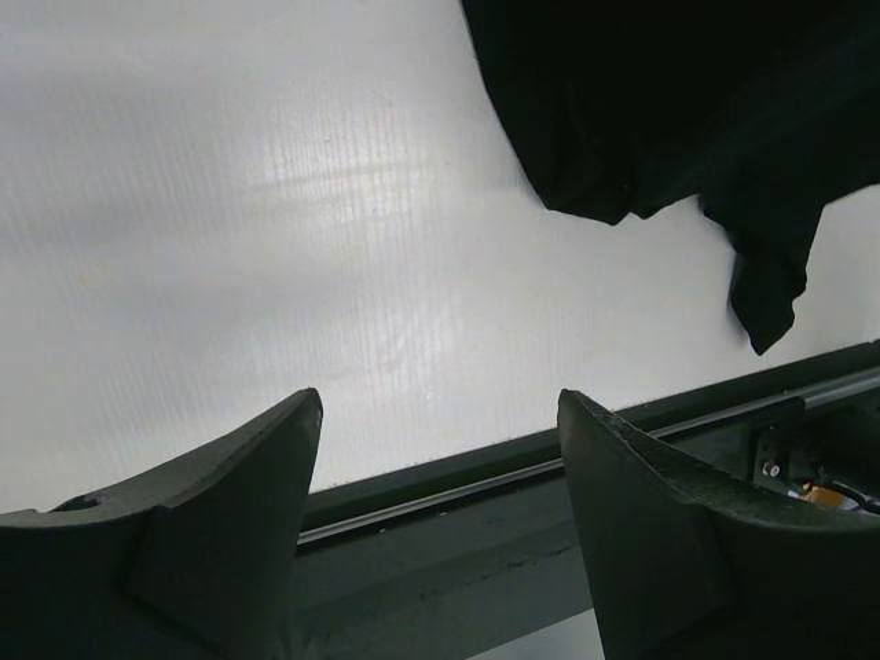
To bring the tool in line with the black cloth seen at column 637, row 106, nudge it right.
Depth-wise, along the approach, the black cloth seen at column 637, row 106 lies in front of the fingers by 8 inches.
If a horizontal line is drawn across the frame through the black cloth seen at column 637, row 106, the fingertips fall below it.
